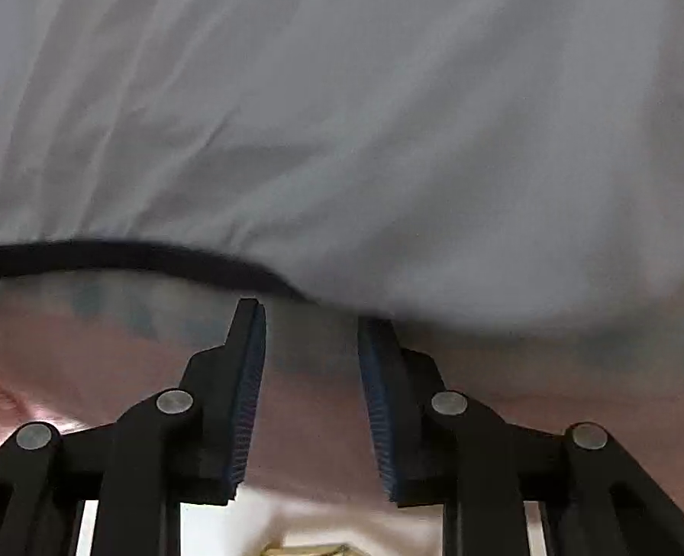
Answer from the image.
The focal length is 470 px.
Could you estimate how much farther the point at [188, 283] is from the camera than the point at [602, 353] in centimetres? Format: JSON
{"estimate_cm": 3.2}

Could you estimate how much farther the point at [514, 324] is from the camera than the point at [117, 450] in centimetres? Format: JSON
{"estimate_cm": 3.9}

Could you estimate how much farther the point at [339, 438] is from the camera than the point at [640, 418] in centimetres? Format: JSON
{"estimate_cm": 2.5}

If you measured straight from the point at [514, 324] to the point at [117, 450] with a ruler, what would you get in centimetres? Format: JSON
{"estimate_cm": 8.5}

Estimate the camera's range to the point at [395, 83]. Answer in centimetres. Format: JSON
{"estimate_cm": 11.4}

